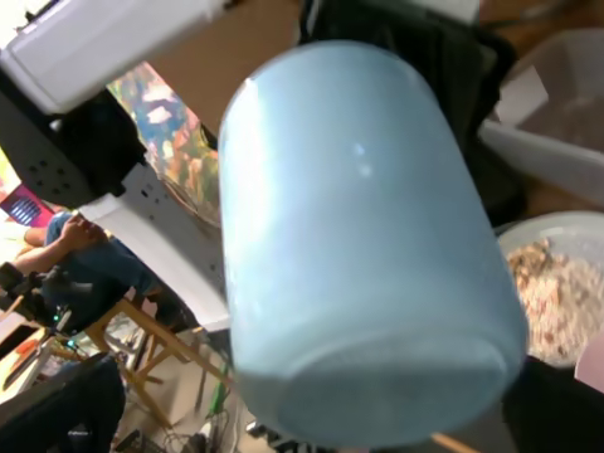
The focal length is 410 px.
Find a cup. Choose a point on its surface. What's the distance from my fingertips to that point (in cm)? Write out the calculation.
Where the fingertips would meet: at (313, 376), depth ≈ 9.5 cm
Cup: at (355, 239), depth ≈ 7.3 cm
Forward = object depth - fingertip depth = 7.3 - 9.5 = -2.2 cm
Right of the fingertips ≈ 0.7 cm
Down from the fingertips ≈ -3.2 cm
Distance = √(forward² + right² + down²) = √((-2.2)² + 0.7² + (-3.2)²) = 3.9 cm
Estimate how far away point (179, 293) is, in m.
0.436
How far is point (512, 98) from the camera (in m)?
0.599
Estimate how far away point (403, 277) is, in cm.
6.8
